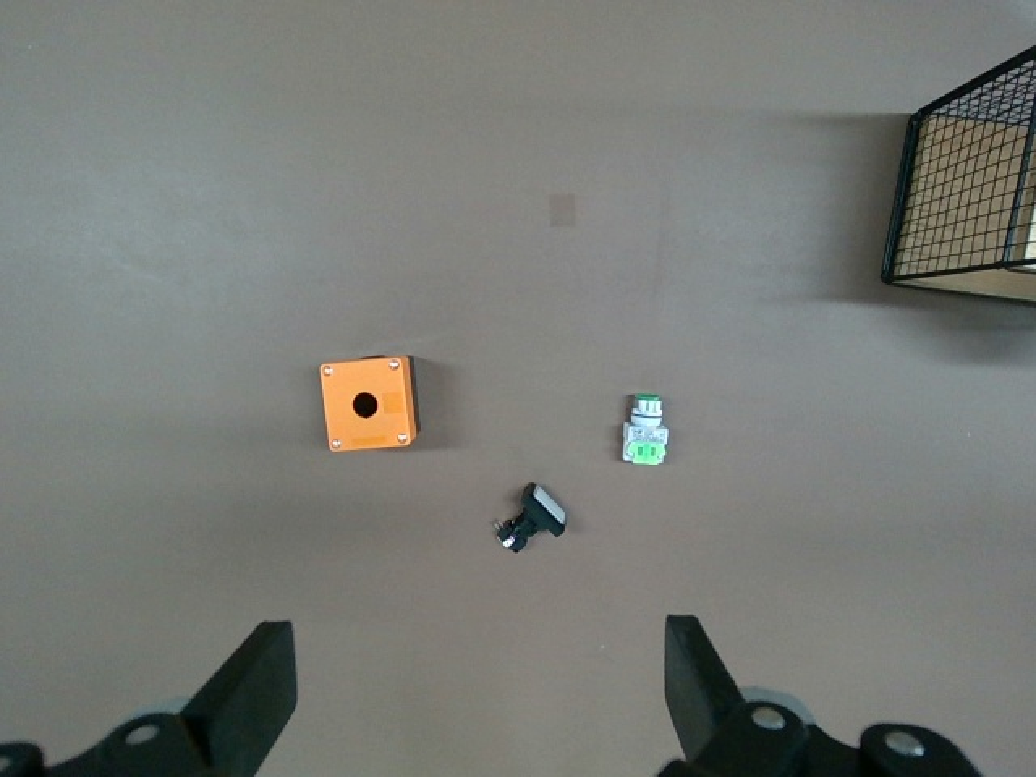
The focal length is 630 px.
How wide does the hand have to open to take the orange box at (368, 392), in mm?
77 millimetres
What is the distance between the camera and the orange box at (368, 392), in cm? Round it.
54 centimetres
